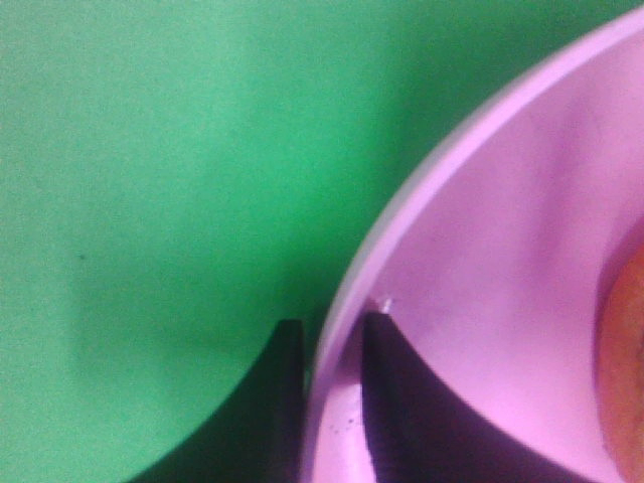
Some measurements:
Which is farther away in this picture, point [601, 376] or point [140, 53]?

point [601, 376]

Check whether the distance from the camera to point [444, 69] exceeds 20 cm. (Y/N)

N

the depth at point [586, 155]? Give it in centimeters.

12.0

For the log: distance between point [601, 376] and point [586, 155]? Give it in centimeters.

6.1

Let me know the depth of point [208, 186]. Give it in centimeters.

11.7

what is distance of point [460, 164] to the camera
Give it in centimeters.

11.3

How far is point [467, 367] from me, looking through this camera? Give it in centimeters.

12.8

